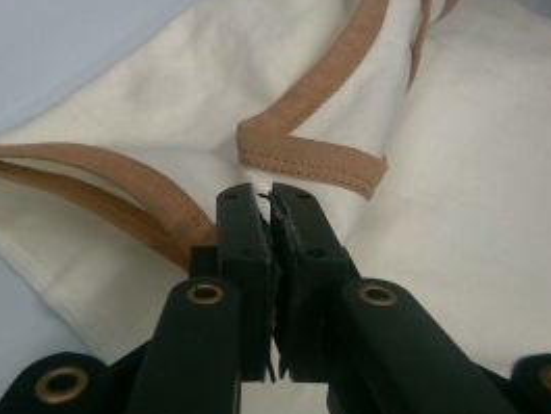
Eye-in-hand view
[request] By how much does the camera's distance to the spot at pixel 53,171 exceed its distance to the spot at pixel 213,296? No need to be exact.
[reply] 7 centimeters
[request] Give the 3D distance separating the spot at pixel 213,296 and the spot at pixel 53,171. No need to be exact.
[reply] 9 centimeters
[request] Can you tell me which is farther away, the spot at pixel 520,186 or the spot at pixel 450,288?
[reply] the spot at pixel 520,186
[request] What's the length of the vector from the spot at pixel 450,288 to the spot at pixel 11,175? No need to be exact.
[reply] 15 centimeters
[request] What's the depth of the spot at pixel 121,256 in this frame? No need to be exact.
[reply] 14 centimeters
[request] Give me the range from the camera to the spot at pixel 11,175. No need to be exact.
[reply] 13 centimeters
[request] Depth reading at the spot at pixel 506,209? No need to be exact.
[reply] 19 centimeters
